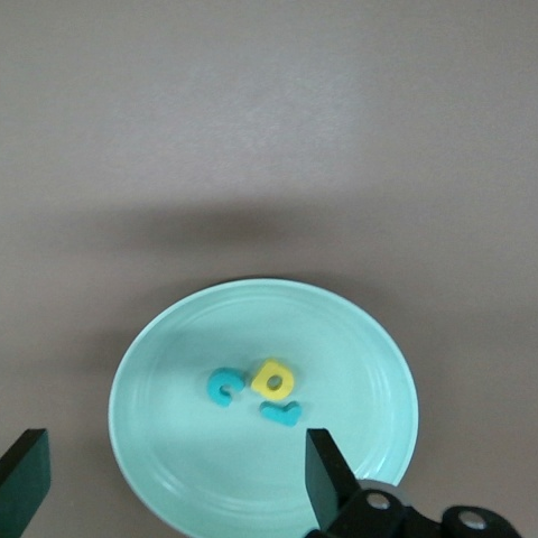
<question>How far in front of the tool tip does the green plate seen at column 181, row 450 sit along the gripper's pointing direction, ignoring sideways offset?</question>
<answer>137mm.</answer>
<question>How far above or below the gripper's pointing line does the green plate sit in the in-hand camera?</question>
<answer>75mm down.</answer>
